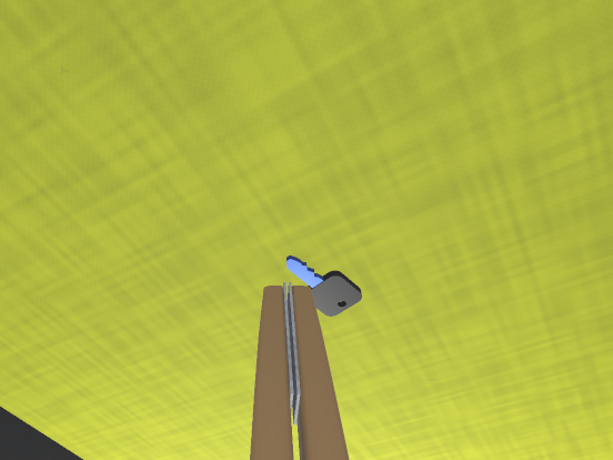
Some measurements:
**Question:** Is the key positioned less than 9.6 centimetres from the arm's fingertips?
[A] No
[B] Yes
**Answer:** B

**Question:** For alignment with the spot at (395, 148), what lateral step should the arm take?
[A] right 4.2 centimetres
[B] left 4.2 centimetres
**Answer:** A

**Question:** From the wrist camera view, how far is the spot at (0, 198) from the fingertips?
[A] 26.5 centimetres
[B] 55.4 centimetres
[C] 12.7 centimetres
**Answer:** C

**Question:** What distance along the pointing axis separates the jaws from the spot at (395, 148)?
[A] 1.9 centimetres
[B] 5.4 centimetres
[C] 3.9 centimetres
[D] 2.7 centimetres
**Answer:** B

